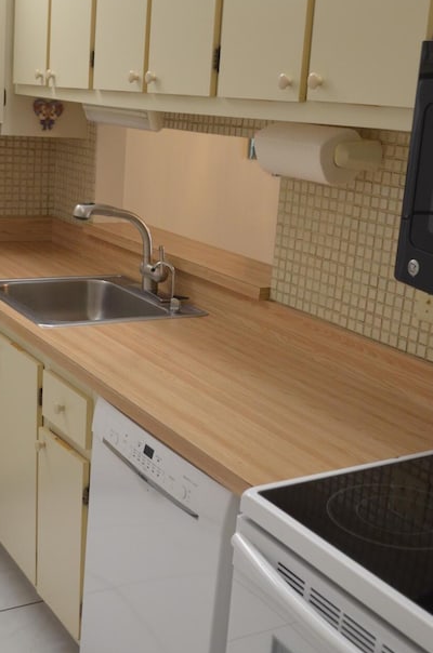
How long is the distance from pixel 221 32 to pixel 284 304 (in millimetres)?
760

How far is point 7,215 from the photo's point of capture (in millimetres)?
3720

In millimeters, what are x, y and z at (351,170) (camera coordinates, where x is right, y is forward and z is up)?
(311, 2066, 360)

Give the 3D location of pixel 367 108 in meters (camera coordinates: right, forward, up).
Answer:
(0.29, 1.71, 0.42)

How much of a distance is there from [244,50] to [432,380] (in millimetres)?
848

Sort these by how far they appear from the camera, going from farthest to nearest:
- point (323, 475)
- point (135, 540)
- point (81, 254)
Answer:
1. point (81, 254)
2. point (135, 540)
3. point (323, 475)

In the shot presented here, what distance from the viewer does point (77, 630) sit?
226 cm

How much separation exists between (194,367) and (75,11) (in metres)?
1.29

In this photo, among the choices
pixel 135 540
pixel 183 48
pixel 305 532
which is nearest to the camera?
pixel 305 532

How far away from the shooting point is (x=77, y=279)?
3.01 m

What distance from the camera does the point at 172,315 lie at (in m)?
2.69

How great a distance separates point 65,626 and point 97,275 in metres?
1.21

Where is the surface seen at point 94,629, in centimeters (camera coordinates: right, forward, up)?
(-29, 210, -72)

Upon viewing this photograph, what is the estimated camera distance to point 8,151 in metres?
3.68

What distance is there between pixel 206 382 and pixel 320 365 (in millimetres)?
339

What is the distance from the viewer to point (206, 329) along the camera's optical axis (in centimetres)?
253

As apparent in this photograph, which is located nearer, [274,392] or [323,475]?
[323,475]

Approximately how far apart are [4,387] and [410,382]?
1.23 metres

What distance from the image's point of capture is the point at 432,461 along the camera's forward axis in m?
1.60

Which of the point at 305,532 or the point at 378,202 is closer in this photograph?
the point at 305,532

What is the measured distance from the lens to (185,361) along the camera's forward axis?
220cm

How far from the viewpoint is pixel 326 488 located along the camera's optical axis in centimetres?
147
